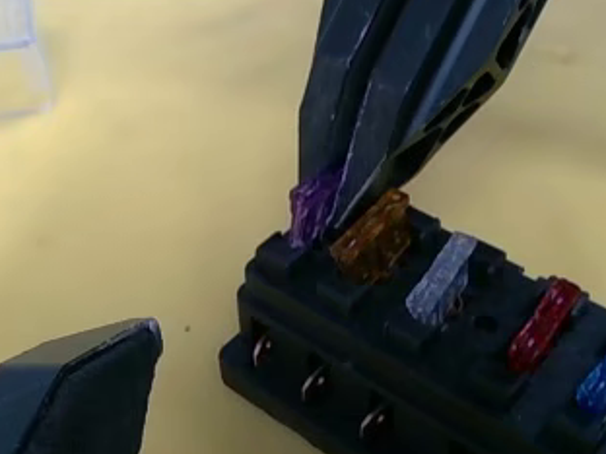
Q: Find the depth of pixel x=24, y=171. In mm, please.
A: 208 millimetres
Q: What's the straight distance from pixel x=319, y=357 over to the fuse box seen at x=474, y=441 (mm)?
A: 33 millimetres
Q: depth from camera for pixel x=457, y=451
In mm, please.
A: 129 millimetres
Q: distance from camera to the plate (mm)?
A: I'd need a view that shows the plate, and this one doesn't.
